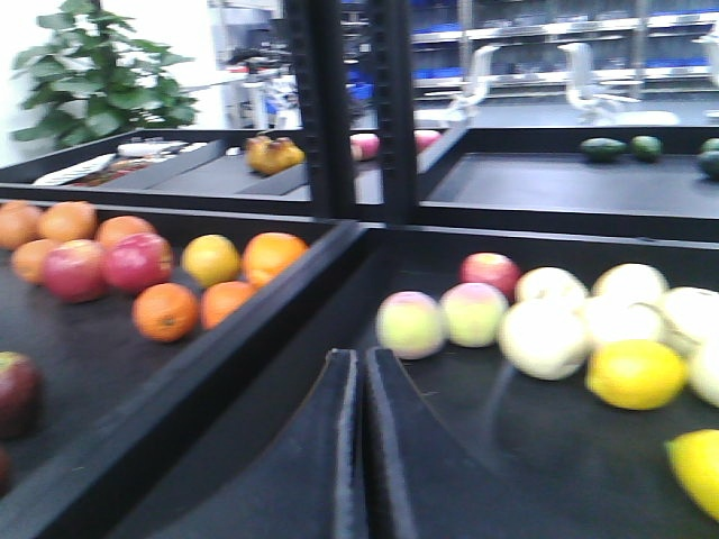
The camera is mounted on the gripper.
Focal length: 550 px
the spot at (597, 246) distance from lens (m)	0.760
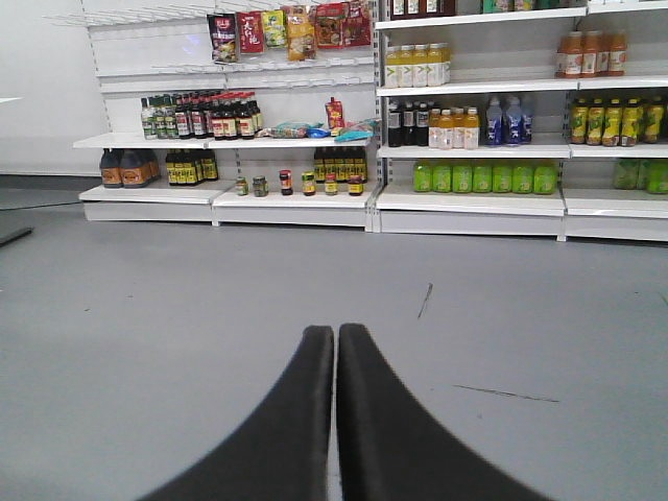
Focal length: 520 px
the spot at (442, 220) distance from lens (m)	2.557
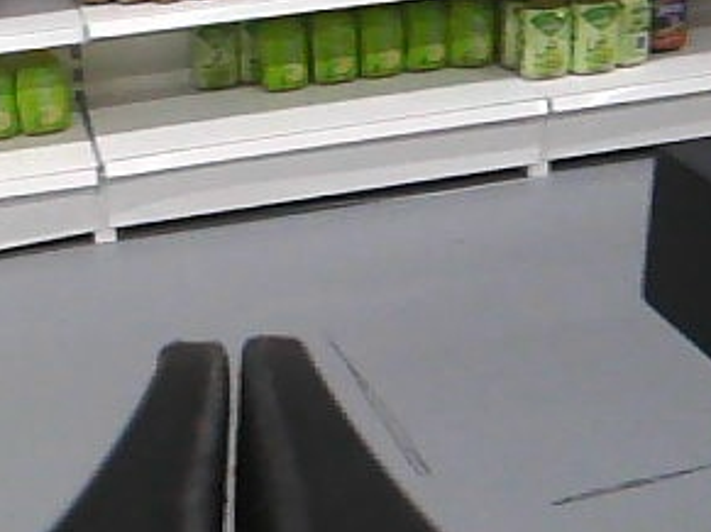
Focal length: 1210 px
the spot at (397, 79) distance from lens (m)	2.583
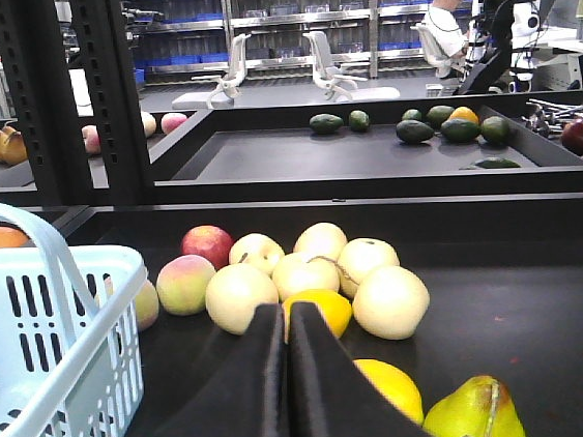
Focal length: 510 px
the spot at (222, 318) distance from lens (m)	0.585
